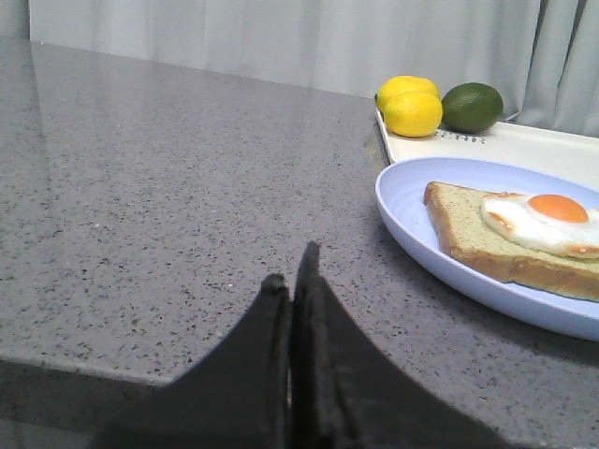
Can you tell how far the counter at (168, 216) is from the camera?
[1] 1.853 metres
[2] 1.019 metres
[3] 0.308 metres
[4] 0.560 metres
[3]
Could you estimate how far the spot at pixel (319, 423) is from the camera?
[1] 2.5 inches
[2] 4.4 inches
[1]
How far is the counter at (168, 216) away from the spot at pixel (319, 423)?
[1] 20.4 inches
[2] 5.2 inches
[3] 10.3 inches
[3]
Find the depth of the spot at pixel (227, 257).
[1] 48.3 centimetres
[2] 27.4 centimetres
[2]
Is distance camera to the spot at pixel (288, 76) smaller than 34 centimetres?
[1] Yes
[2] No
[2]
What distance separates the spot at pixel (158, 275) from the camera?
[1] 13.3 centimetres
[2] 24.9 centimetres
[2]
